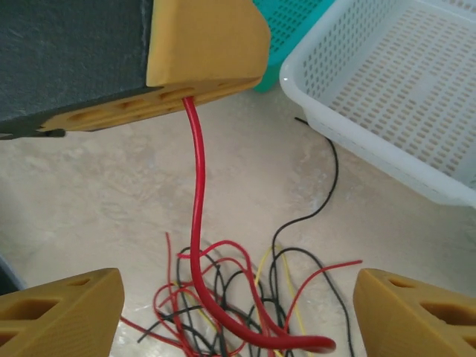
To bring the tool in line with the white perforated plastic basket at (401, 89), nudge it right.
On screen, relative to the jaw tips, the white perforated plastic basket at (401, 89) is higher.
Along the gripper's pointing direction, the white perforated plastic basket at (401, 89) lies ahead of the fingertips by 33.8 centimeters.
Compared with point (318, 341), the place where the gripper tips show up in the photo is higher.
